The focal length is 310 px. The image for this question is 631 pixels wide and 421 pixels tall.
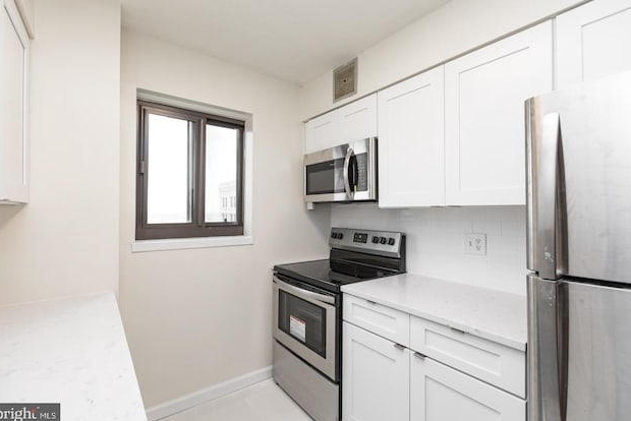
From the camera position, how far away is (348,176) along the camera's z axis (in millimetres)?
2032

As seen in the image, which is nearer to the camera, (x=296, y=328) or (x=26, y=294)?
(x=26, y=294)

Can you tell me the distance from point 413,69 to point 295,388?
6.98 feet

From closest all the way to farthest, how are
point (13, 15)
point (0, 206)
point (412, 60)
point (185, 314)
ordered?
1. point (13, 15)
2. point (0, 206)
3. point (412, 60)
4. point (185, 314)

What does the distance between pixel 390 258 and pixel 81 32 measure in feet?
7.03

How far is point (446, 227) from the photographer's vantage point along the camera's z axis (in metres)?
1.95

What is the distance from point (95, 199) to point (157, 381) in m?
1.20

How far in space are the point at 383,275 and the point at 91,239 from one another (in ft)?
5.49

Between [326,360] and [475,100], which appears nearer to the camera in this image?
[475,100]

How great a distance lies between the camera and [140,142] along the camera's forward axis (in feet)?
6.57

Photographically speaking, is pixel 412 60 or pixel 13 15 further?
pixel 412 60

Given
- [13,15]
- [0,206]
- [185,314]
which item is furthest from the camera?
[185,314]

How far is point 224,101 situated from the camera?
2.21 meters

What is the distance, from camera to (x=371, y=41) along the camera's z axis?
1.93 metres

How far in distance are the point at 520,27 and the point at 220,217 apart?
6.79ft

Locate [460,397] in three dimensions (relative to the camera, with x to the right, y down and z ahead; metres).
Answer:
(0.58, 0.75, 1.26)

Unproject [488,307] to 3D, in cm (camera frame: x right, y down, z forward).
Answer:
(79, 44, 143)

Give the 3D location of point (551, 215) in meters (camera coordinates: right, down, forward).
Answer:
(0.62, 0.01, 0.82)

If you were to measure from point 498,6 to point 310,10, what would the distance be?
89 cm

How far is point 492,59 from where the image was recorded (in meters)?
1.42

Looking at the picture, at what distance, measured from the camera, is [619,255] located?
28.5 inches

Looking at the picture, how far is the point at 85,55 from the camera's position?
152cm

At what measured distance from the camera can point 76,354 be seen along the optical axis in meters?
0.90
